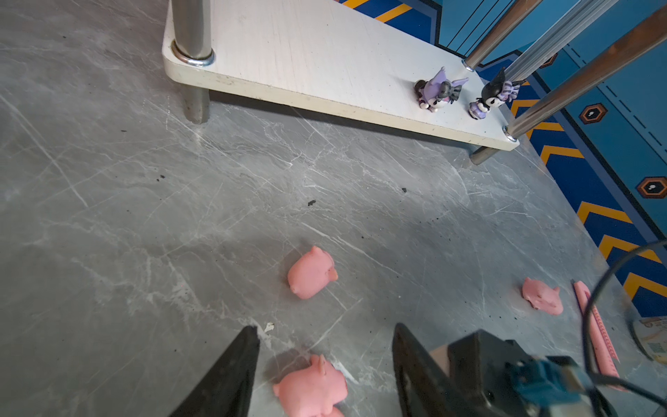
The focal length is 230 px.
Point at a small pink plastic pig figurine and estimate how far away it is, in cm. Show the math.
Position in the image: (309, 391)
Opposite edges: (273, 385), (346, 385)
Apparent span = 346 − 273 = 73 px
Physical span ≈ 5.0 cm
Distance = focal length × physical span ÷ apparent span = 230 × 5.0 ÷ 73 = 15.8 cm
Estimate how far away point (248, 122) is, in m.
0.262
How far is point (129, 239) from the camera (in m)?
0.172
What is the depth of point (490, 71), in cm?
71.1
